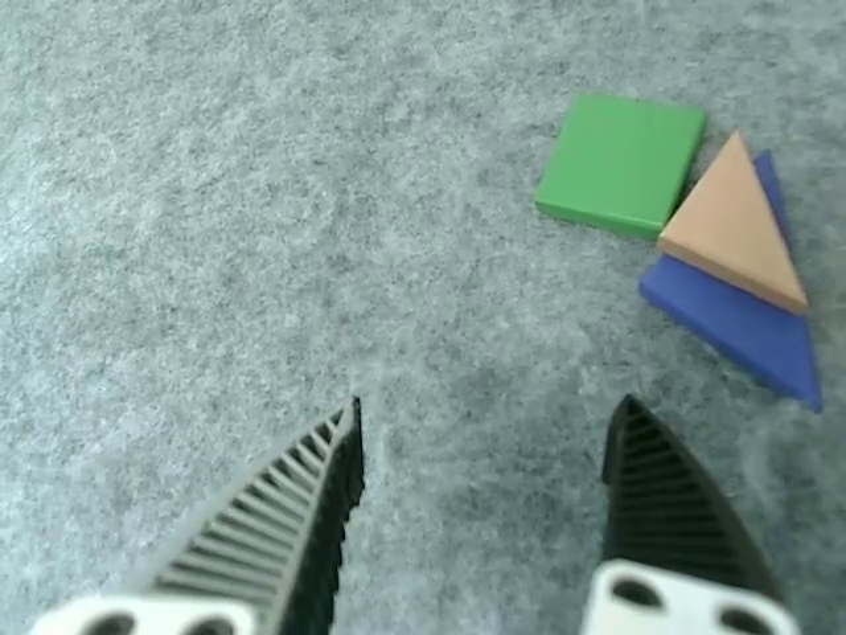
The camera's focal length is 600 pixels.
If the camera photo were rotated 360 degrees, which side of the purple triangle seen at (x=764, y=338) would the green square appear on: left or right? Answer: left
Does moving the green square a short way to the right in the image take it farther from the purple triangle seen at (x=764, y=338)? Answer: no
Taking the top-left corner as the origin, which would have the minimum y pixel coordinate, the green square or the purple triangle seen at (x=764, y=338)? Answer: the green square
